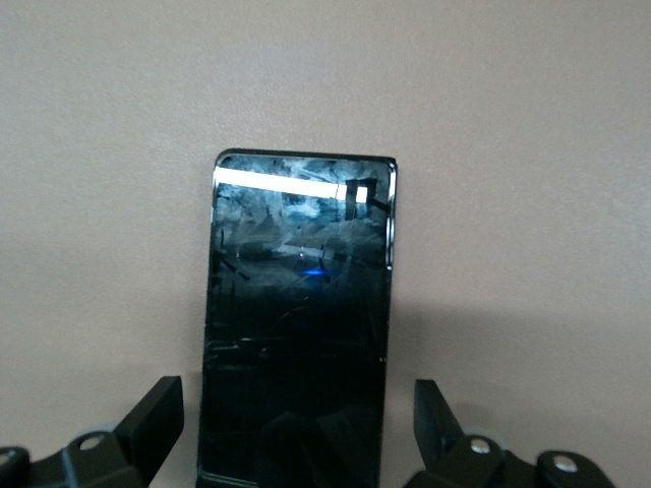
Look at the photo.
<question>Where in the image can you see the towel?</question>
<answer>No towel visible.</answer>
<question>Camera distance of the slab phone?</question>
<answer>0.152 m.</answer>
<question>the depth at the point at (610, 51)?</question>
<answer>0.167 m.</answer>
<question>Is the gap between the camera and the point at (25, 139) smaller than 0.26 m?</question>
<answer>Yes.</answer>
